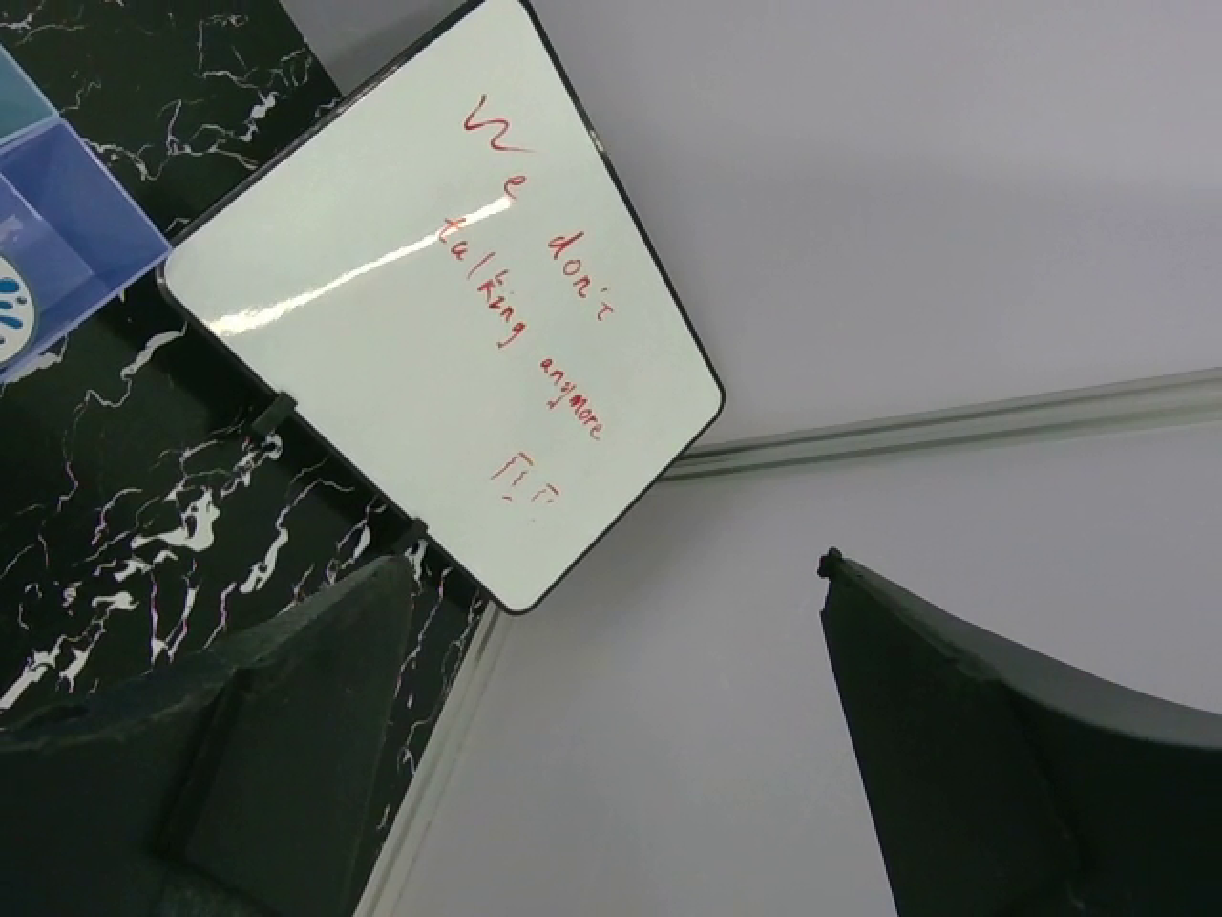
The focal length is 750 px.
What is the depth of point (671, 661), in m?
0.655
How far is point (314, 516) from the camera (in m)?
0.541
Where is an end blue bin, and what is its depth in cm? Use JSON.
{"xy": [79, 239], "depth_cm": 40.9}
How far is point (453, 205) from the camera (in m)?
0.511
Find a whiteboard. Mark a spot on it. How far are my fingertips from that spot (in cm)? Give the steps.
Where the fingertips would meet: at (609, 564), depth: about 14.9 cm
Whiteboard: at (443, 276), depth: about 52.7 cm
Forward = object depth - fingertip depth = 52.7 - 14.9 = 37.8 cm
Right of the fingertips: about -12.1 cm
Down from the fingertips: about -15.4 cm
Straight-line distance = sqrt(forward^2 + right^2 + down^2) = sqrt(37.8^2 + (-12.1)^2 + (-15.4)^2) = 42.6 cm
